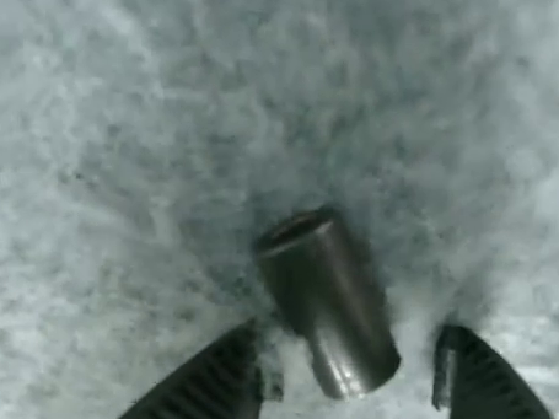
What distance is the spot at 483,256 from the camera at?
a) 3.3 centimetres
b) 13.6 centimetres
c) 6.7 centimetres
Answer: b
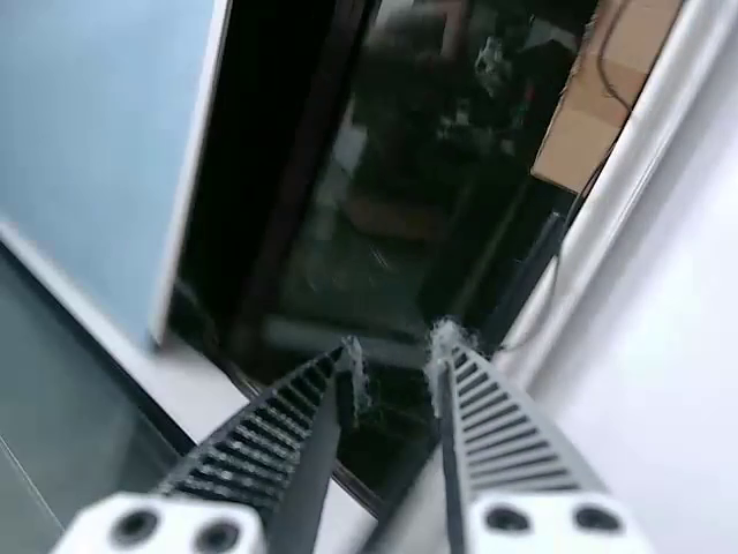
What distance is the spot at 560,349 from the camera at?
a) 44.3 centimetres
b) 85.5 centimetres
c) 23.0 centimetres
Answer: a
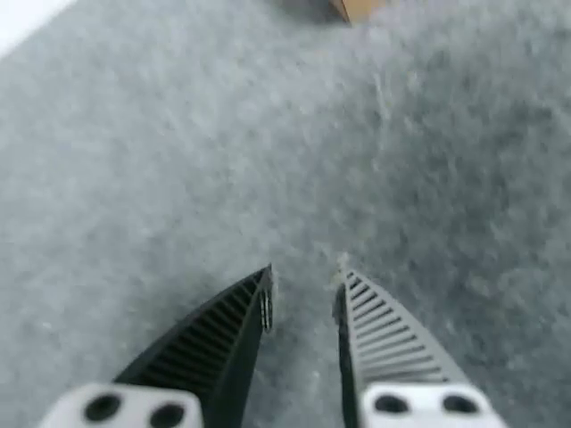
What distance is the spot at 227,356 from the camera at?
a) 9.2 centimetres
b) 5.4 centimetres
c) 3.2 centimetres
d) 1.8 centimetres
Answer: a
